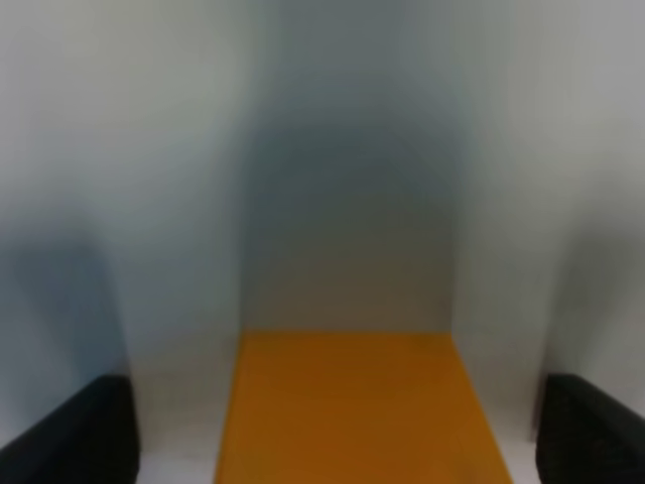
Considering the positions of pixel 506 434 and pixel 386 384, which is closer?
pixel 386 384

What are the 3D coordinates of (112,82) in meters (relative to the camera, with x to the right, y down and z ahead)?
(-0.035, -0.027, 0.100)

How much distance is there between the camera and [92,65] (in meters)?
0.099

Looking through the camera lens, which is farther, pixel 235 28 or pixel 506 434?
pixel 506 434

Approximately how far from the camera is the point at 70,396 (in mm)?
122

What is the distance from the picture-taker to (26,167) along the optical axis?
4.12 inches

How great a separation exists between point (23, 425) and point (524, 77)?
11.6 centimetres

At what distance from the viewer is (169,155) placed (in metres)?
0.105

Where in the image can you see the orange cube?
(357, 408)

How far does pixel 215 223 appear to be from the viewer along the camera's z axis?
11.0cm

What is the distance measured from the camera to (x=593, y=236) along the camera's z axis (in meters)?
0.115

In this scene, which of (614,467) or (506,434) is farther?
(506,434)

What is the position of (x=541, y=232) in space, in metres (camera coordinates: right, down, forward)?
(0.040, -0.002, 0.114)

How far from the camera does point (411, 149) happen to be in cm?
10.7

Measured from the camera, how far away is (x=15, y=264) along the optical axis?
0.111 m

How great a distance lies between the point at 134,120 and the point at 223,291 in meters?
0.034

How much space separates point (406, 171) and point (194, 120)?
38 mm
